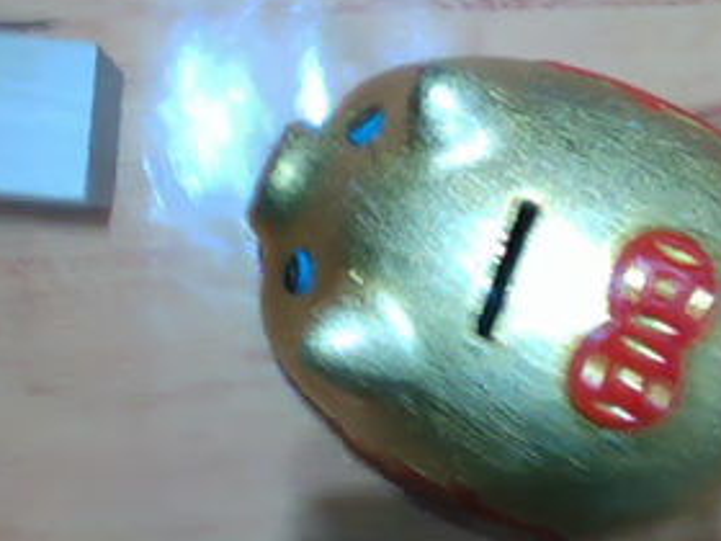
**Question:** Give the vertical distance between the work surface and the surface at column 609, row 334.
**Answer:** Its height is 12.3 cm.

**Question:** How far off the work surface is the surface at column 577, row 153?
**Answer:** Its height is 11.3 cm.

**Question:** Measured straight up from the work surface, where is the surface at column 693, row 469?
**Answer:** Its height is 10.6 cm.

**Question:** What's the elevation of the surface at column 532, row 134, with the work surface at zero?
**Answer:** It's 11.2 cm up.

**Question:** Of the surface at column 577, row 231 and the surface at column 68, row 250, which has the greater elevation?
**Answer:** It's the surface at column 577, row 231.

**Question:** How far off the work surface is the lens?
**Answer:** It's 41.3 cm up.

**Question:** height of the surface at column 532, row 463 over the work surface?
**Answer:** Its height is 11.1 cm.

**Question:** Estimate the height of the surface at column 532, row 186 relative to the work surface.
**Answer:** Its height is 11.6 cm.

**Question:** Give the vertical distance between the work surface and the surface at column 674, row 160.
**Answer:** Its height is 10.8 cm.

